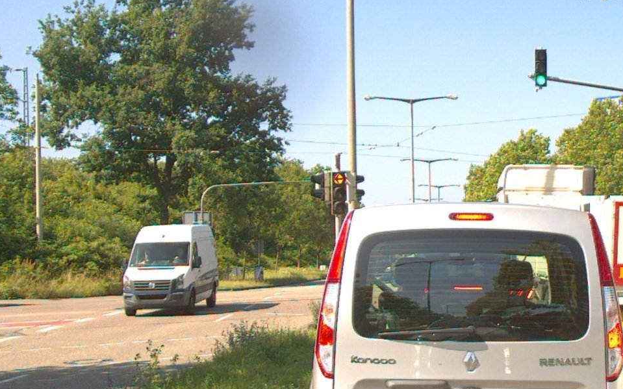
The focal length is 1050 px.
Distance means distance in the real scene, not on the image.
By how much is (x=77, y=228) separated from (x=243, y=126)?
23.2 meters

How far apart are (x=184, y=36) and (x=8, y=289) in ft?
95.4

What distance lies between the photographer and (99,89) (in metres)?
76.0

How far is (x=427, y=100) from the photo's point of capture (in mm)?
60092

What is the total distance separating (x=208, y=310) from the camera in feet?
112

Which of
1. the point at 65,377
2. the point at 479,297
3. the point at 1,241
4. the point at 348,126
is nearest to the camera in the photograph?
the point at 479,297

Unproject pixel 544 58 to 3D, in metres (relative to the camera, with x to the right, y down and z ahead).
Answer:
(5.28, -2.95, 23.54)

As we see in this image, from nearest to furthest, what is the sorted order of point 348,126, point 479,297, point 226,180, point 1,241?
point 479,297 < point 348,126 < point 1,241 < point 226,180

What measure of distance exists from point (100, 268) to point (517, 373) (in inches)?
1831

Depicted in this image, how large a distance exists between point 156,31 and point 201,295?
139 feet

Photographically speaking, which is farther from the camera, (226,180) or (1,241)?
(226,180)

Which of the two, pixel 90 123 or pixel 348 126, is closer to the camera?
pixel 348 126

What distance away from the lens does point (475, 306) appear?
592 cm

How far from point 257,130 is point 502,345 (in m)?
75.4

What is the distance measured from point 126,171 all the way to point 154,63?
292 inches

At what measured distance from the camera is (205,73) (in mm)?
73925

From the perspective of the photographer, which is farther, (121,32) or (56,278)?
(121,32)

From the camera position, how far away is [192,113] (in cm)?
7026

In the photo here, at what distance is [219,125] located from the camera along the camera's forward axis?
74.7m

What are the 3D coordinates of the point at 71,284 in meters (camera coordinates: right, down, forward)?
(-10.63, 3.90, 48.52)

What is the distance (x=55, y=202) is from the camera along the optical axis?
63365 mm

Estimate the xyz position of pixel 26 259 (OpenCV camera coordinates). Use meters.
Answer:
(-12.75, 2.85, 49.29)

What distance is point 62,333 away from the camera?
26031 mm
